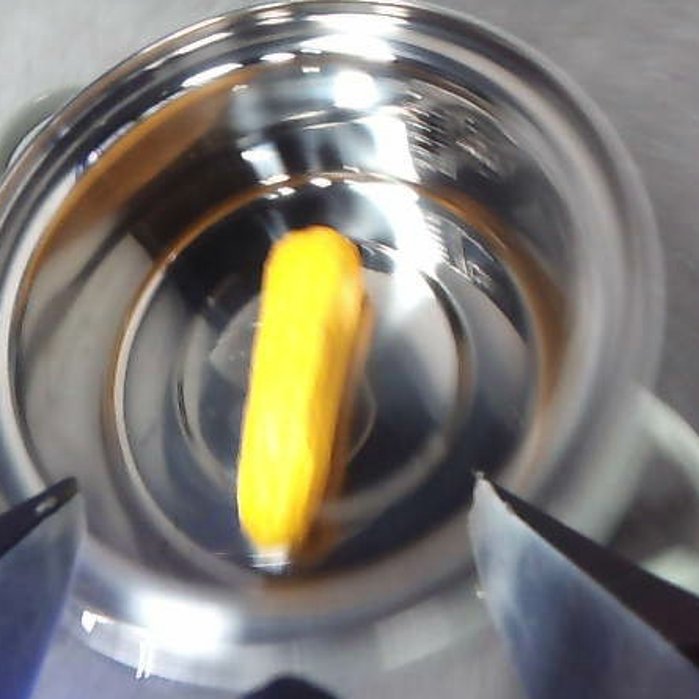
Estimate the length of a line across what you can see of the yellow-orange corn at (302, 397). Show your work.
True size ≈ 13.8 cm
Edge pixels: (277, 567), (328, 227)
Size in pixels = sqrt((328 - 277)^2 + (567 - 227)^2) = 344 px
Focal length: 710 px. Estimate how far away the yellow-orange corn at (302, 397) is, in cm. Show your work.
Distance from the camera = focal length * true size / size in pixels = 710 * 13.8 / 344 = 28.5 cm
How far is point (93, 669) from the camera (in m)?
0.340
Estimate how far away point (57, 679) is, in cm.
34.3
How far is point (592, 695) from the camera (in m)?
0.092
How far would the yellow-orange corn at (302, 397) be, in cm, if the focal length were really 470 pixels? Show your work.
Distance from the camera = focal length * true size / size in pixels = 470 * 13.8 / 344 = 18.9 cm
